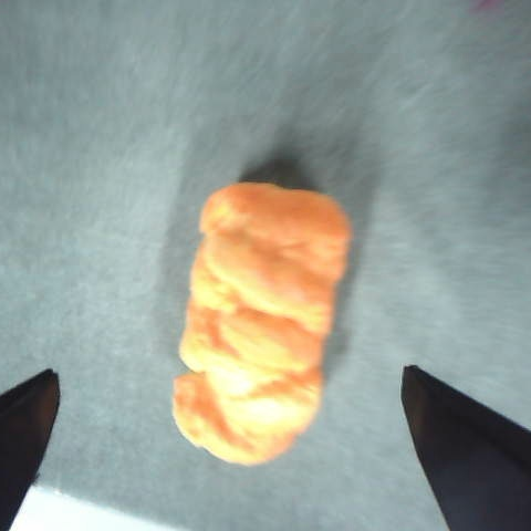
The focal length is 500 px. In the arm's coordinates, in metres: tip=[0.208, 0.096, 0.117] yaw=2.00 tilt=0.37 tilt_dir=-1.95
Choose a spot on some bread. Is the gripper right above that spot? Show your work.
Bread: at (260, 321)
Going straight down, the gripper lands at: (276, 327)
Gap right in the picture: about -0.007 m
Gap up in the picture: about 0.002 m
Picture right, in the arm's axes = (cos(yaw), sin(yaw)) = (cos(2.00), sin(2.00)) = (-0.416, 0.909)
Picture up, in the arm's axes = (-sin(yaw), cos(yaw)) = (-0.909, -0.416)
Move = gap right * picture right + gap up * picture up = -0.007 * (-0.416, 0.909) + 0.002 * (-0.909, -0.416) = (0.001, -0.007) m
New position = tip + move = (0.208, 0.096) + (0.001, -0.007) = (0.209, 0.089) m
Length of the move = sqrt(0.001^2 + (-0.007)^2) = 0.007 m
Lined up (within 0.02 m)? 0.007 < 0.02, so yes
